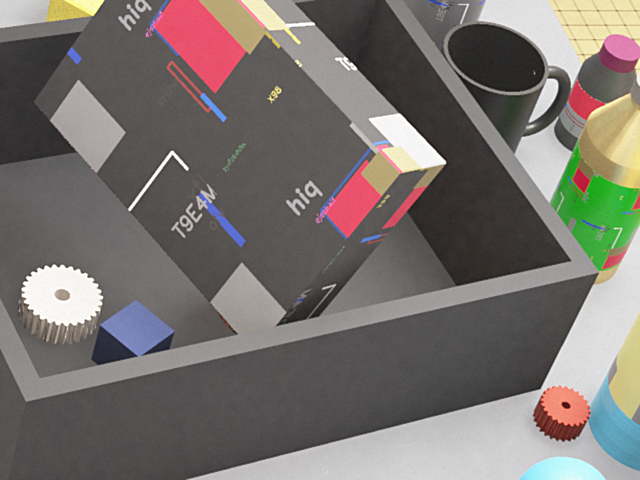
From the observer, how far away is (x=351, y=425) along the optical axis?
4.324 ft

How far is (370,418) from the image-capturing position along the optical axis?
1323 millimetres

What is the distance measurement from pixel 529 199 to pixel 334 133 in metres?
0.202

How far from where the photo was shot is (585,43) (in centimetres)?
306.3

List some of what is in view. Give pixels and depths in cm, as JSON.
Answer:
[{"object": "bottle", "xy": [598, 85], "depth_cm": 154.4}, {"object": "gear", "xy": [561, 413], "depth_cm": 136.7}]

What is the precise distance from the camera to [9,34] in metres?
1.339

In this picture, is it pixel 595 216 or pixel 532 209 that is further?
pixel 595 216

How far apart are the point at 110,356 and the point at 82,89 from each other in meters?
0.172

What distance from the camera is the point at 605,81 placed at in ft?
5.059

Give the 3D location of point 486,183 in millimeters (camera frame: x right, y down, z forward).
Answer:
(114, -39, 1392)

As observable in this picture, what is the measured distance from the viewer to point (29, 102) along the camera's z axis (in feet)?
4.548

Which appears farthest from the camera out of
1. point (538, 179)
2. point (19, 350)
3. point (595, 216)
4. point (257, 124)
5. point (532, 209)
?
point (538, 179)

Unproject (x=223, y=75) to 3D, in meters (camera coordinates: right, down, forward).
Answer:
(-0.059, -0.100, 1.238)

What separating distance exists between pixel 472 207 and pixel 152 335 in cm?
25.6

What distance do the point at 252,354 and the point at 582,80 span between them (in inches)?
18.40

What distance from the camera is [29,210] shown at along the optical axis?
4.580ft

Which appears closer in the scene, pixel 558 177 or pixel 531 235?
pixel 531 235

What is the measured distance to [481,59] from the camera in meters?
1.531
